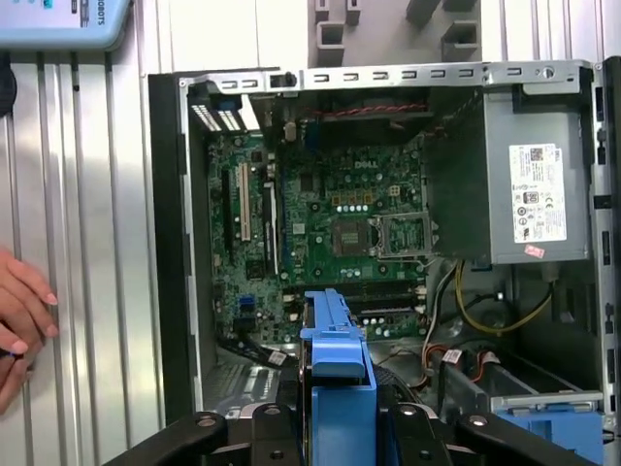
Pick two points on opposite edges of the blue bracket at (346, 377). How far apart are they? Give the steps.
True size: about 2.1 cm
Edges: (313, 380), (372, 375)
Apparent size = sqrt((372 - 313)^2 + (380 - 375)^2) = 59 px
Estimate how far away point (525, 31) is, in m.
0.47
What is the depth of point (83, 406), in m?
0.46
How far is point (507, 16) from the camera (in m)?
0.47
